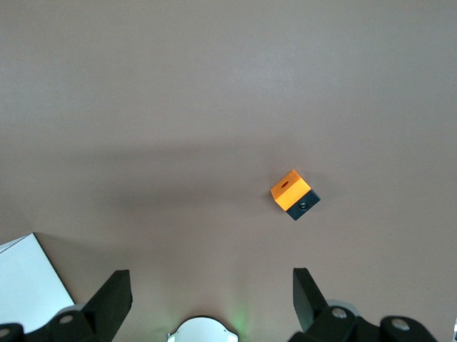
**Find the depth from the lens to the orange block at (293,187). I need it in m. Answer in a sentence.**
I'd estimate 0.562 metres.

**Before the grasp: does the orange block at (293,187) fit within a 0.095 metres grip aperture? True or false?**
true

